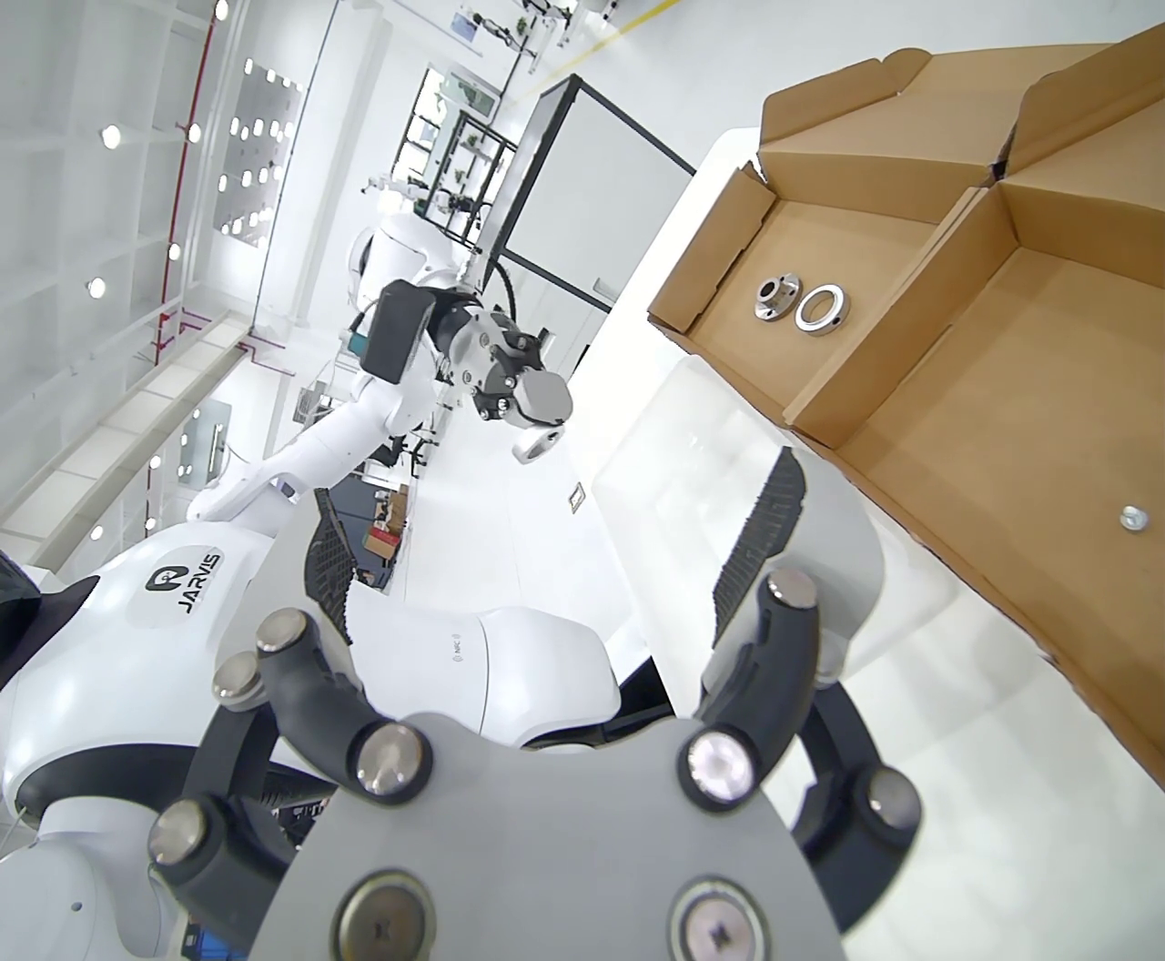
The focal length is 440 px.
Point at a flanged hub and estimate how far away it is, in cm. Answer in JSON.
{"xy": [774, 297], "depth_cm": 47.5}
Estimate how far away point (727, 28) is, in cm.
228.4
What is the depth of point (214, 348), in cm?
542.4
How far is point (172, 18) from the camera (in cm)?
351.1
